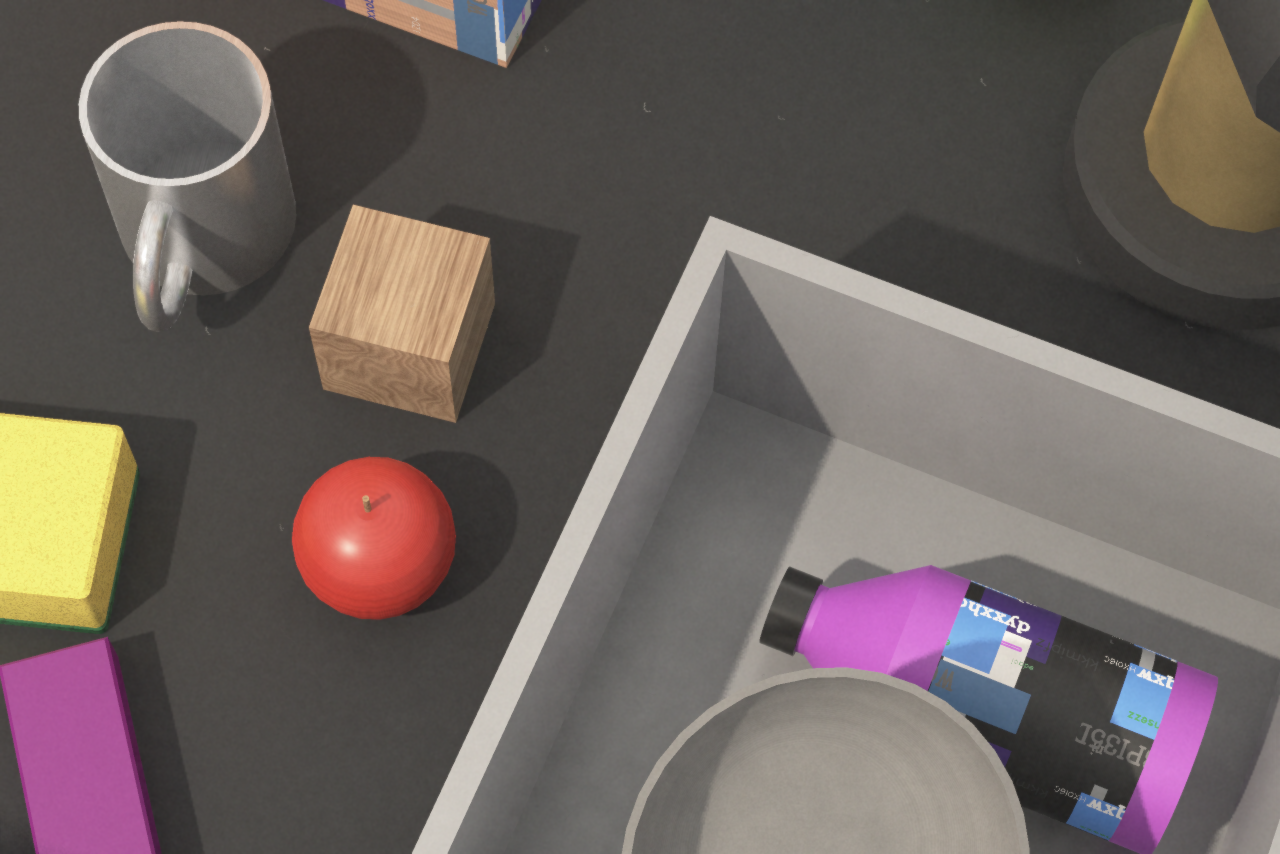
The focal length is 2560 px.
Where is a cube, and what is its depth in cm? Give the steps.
Pixel: (403, 313)
Endpoints: (379, 403), (425, 222)
Size in pixels = sqrt((425 - 379)^2 + (403 - 222)^2) = 187 px
Real size ≈ 7.5 cm
Depth = focal length * real size / size in pixels = 2560 * 7.5 / 187 = 102.7 cm
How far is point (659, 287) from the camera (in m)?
1.028
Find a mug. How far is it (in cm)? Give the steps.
Pixel: (184, 130)
Endpoints: (151, 26), (231, 290)
Size in pixels = sqrt((231 - 151)^2 + (290 - 26)^2) = 276 px
Real size ≈ 11.0 cm
Depth = focal length * real size / size in pixels = 2560 * 11.0 / 276 = 102.0 cm
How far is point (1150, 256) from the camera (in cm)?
99.9
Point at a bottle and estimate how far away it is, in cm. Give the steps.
Pixel: (1022, 686)
Endpoints: (772, 602), (1190, 770)
Size in pixels = sqrt((1190 - 772)^2 + (770 - 602)^2) = 450 px
Real size ≈ 15.7 cm
Depth = focal length * real size / size in pixels = 2560 * 15.7 / 450 = 89.3 cm
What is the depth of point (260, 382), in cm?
100.8
